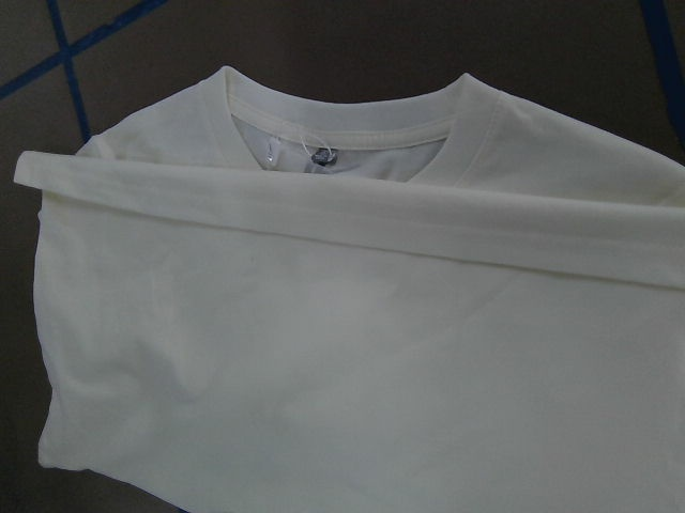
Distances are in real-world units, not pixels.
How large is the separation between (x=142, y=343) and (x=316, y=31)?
259 millimetres

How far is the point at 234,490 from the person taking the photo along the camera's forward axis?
35.9cm

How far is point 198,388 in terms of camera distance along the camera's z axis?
1.191ft

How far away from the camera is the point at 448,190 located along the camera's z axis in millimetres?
279

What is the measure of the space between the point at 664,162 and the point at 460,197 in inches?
3.90

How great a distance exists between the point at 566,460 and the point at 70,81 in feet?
1.47

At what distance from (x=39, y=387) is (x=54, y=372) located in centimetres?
4.1

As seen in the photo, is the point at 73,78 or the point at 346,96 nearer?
the point at 346,96

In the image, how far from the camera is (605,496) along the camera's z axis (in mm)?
261

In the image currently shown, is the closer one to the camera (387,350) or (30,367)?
(387,350)

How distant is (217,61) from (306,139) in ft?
0.30

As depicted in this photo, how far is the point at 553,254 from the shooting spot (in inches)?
10.37

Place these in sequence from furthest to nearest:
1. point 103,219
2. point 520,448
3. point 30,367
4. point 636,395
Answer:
point 30,367
point 103,219
point 520,448
point 636,395

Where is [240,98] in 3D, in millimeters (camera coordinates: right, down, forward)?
(-71, -108, 340)

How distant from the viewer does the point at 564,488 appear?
270 mm

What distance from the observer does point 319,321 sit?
32.2 centimetres

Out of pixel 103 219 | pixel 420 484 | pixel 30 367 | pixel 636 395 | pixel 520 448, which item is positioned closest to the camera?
pixel 636 395

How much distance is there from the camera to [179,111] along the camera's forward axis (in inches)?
14.26

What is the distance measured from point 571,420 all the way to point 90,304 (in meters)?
0.36

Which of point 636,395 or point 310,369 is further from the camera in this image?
point 310,369

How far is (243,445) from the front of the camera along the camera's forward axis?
0.35 metres

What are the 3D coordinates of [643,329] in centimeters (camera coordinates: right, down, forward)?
(15.4, 3.8, 25.3)

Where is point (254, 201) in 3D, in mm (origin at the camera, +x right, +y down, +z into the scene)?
(-60, -36, 330)
